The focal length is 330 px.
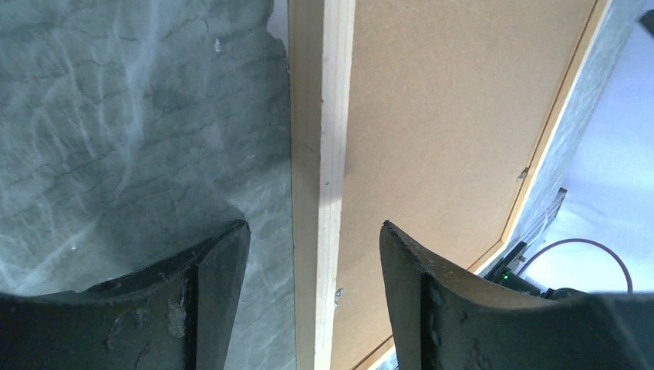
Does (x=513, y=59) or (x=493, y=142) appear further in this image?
(x=493, y=142)

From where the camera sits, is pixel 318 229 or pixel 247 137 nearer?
pixel 247 137

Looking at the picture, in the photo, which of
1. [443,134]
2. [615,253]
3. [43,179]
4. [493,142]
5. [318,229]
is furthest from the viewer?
[615,253]

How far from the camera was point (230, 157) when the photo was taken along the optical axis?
13.2cm

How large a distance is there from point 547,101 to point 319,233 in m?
0.292

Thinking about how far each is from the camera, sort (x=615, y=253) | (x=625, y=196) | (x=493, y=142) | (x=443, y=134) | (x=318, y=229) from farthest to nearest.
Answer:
(x=615, y=253) > (x=625, y=196) > (x=493, y=142) > (x=443, y=134) > (x=318, y=229)

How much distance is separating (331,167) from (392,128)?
5.3 cm

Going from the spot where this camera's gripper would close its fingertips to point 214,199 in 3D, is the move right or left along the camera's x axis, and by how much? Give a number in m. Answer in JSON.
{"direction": "left", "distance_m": 0.039}

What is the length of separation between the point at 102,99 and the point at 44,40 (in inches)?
0.72

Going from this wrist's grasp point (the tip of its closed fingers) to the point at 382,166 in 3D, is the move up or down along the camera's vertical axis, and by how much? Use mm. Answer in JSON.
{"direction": "up", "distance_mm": 29}

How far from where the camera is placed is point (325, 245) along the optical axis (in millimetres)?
166

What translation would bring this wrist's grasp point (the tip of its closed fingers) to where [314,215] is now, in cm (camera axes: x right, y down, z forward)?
(0.1, -0.4, 0.5)

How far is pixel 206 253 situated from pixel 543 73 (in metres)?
0.313

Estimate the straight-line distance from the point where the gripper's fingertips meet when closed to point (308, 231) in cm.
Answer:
1.5

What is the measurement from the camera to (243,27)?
0.113m

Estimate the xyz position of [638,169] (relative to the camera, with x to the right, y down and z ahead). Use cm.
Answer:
(55.0, -3.2, 57.9)

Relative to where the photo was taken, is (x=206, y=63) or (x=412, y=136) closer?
(x=206, y=63)

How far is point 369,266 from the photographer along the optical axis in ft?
0.752

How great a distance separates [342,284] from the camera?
8.48 inches

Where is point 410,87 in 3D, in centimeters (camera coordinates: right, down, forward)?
(4.4, -5.2, 17.3)

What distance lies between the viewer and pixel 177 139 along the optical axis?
0.115m

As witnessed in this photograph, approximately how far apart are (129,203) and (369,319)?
0.697ft

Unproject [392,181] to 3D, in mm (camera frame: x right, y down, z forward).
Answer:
(40, -3, 201)

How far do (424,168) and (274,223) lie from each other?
0.111 metres

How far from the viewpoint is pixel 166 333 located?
0.242 feet

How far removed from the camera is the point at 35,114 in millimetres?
87

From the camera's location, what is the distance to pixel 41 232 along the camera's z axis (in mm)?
100
